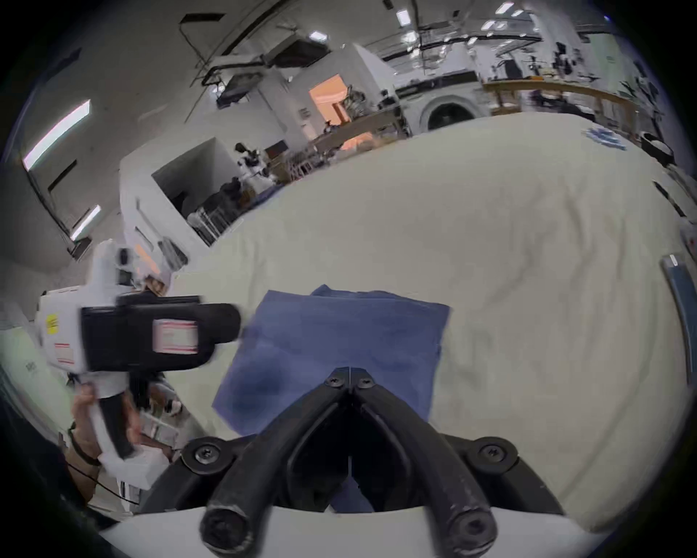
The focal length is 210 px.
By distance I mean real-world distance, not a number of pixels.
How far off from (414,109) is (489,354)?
5.005 ft

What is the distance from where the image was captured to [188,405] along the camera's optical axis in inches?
9.82

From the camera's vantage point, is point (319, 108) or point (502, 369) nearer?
point (502, 369)

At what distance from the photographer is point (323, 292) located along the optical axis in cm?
27.9

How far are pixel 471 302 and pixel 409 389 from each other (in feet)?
0.327

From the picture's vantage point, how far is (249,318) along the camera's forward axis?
0.327 meters

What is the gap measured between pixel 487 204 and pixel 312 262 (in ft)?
0.981

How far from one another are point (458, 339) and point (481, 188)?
0.267m

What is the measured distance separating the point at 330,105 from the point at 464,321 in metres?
7.339

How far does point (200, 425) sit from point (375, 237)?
414 millimetres

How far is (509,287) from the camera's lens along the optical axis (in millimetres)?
158

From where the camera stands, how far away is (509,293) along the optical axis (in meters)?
0.155

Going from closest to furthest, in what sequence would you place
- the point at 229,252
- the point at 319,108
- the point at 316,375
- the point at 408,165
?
the point at 316,375, the point at 408,165, the point at 229,252, the point at 319,108

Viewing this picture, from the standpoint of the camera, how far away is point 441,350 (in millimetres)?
158

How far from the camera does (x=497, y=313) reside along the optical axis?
151mm

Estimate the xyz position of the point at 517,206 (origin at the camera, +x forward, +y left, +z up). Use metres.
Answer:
(0.213, -0.236, 0.102)

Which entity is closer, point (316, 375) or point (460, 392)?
point (460, 392)

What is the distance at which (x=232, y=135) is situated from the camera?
13.063ft

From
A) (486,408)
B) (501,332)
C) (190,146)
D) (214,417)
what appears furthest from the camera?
(190,146)

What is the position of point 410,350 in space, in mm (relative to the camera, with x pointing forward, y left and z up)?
(150, -48, -56)

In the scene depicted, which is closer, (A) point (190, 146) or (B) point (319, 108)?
(A) point (190, 146)

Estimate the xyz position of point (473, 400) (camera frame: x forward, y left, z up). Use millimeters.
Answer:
(118, -93, -91)

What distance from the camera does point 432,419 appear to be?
0.125 meters
